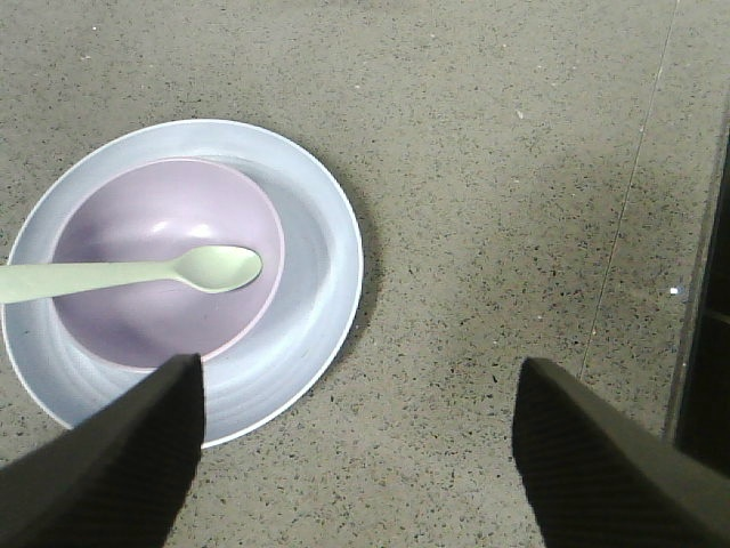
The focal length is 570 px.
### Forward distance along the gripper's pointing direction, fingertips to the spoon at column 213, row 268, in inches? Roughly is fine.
9 in

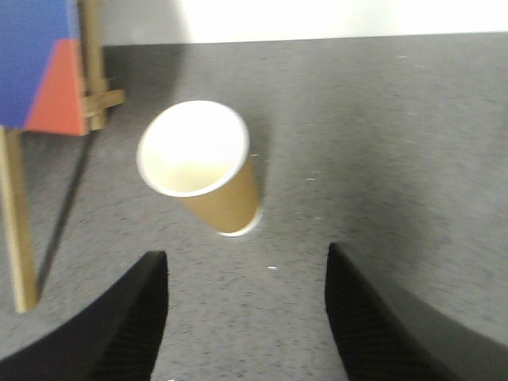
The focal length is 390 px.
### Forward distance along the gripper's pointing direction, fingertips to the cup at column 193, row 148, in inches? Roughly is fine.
9 in

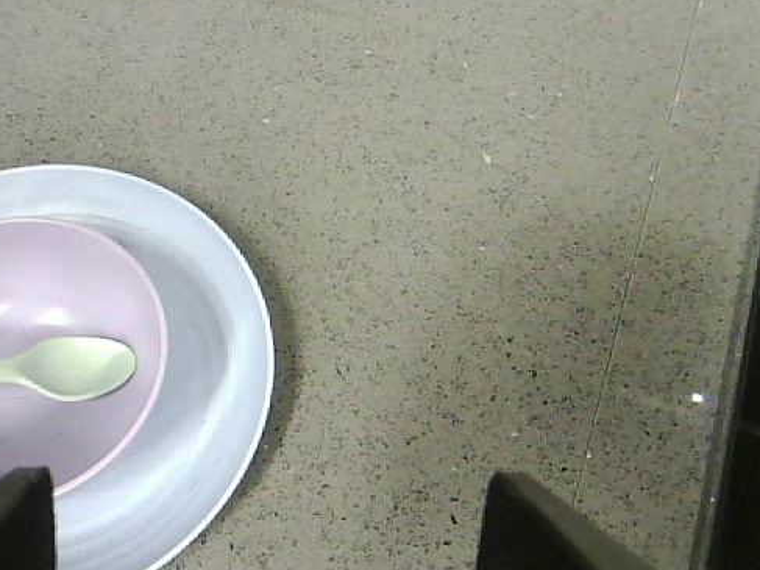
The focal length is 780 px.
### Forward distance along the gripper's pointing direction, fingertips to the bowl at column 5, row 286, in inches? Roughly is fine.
10 in

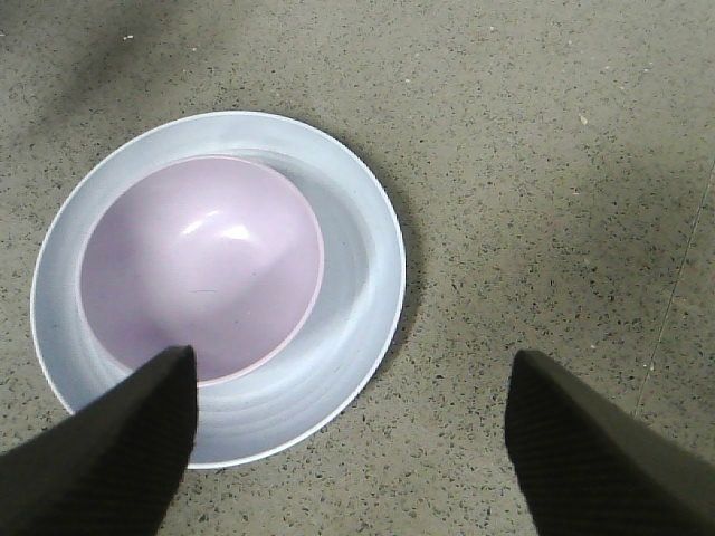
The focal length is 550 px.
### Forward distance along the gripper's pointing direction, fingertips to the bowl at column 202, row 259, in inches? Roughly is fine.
9 in

